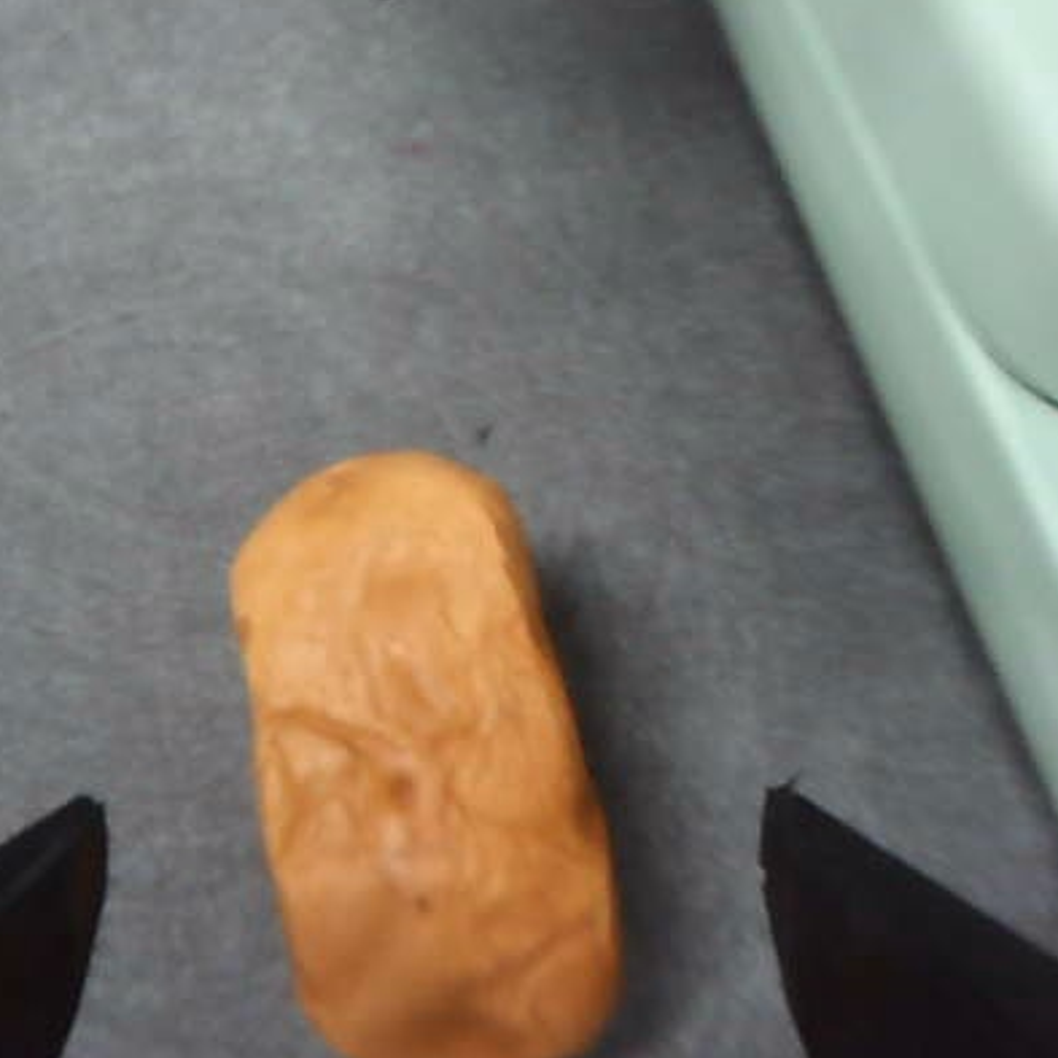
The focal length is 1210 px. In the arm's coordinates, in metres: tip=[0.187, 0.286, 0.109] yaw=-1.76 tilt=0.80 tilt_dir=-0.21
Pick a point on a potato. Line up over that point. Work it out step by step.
Potato: at (432, 822)
Where the gripper would land: (432, 890)
Gap right in the image ≈ -0.001 m
Gap up in the image ≈ 0.009 m
Image right, in the arm's axes = (cos(yaw), sin(yaw)) = (cos(-1.76), sin(-1.76)) = (-0.188, -0.982)
Image up, in the arm's axes = (-sin(yaw), cos(yaw)) = (0.982, -0.188)
Move = gap right × image right + gap up × image up = -0.001 × (-0.188, -0.982) + 0.009 × (0.982, -0.188) = (0.009, -0.001) m
Goal = tip + move = (0.187, 0.286) + (0.009, -0.001) = (0.196, 0.285) m
Distance to move = √(0.009² + (-0.001)²) = 0.009 m
Lined up before moving (within 0.02 m)? 0.009 < 0.02, so yes
